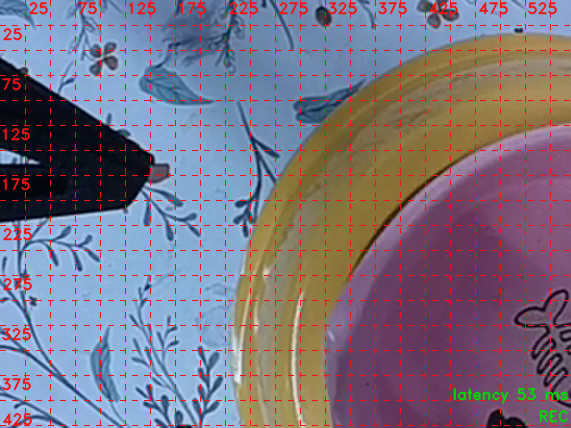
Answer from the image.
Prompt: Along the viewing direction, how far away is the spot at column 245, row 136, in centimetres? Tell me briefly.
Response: It's 21.5 cm away.

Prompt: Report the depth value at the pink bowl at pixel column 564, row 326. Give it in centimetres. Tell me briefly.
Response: Maybe 16.2 cm.

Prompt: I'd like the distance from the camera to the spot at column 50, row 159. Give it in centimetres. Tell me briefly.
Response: The camera is 10.8 cm from the spot at column 50, row 159.

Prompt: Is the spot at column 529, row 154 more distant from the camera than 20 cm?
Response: nope

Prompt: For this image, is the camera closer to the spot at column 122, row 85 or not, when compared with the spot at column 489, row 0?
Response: nope

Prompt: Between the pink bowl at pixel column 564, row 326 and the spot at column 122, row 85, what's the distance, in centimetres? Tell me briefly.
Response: ~18.1 cm

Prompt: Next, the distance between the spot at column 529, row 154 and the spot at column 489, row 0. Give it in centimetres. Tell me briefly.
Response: Roughly 8.2 cm in a straight line.

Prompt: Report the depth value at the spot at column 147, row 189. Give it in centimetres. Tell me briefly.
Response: Looks like 22.2 cm.

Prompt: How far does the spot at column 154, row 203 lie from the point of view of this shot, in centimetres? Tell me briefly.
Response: The depth is 22.1 cm.

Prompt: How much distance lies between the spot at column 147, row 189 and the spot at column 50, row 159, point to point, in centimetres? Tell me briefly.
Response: The distance is about 11.4 cm.

